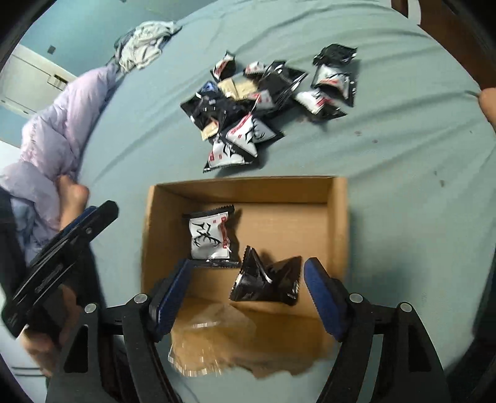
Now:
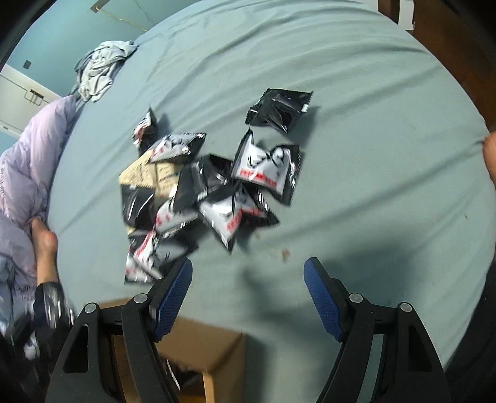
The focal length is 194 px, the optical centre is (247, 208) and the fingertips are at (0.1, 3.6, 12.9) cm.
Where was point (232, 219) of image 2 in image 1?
[320, 100]
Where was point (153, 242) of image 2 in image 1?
[252, 121]
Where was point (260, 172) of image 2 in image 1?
[334, 80]
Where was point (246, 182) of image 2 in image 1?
[325, 85]
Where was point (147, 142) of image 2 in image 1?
[227, 72]
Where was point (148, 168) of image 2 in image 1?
[230, 87]
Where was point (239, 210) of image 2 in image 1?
[323, 97]
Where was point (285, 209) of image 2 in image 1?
[350, 108]
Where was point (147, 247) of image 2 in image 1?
[245, 125]
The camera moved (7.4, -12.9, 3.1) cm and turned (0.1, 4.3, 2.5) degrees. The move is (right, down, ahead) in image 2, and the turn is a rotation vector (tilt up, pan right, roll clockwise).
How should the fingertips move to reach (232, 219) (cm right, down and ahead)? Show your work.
Match in image 1: (320, 100)
Lens distortion: too large to triangulate
Depth by eye ≈ 15.8 cm
Right of the camera = (x - centre x) · depth / focal length = (232 - 247) · 15.8 / 194 = -1.2 cm
Down from the camera = (y - centre y) · depth / focal length = (219 - 208) · 15.8 / 194 = 0.9 cm
From the fingertips = (right, down, depth) - fingertips = (-1.2, 0.9, 15.8) - (0.1, 3.6, 12.9) = (-1.3, -2.7, 2.9) cm
Between the fingers? no
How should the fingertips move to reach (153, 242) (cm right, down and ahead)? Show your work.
Match in image 1: (252, 121)
Lens distortion: too large to triangulate
Depth by eye ≈ 17.3 cm
Right of the camera ≈ -9.3 cm
Down from the camera ≈ 3.3 cm
From the fingertips = (right, down, depth) - fingertips = (-9.3, 3.3, 17.3) - (0.1, 3.6, 12.9) = (-9.4, -0.3, 4.4) cm
Between the fingers? no
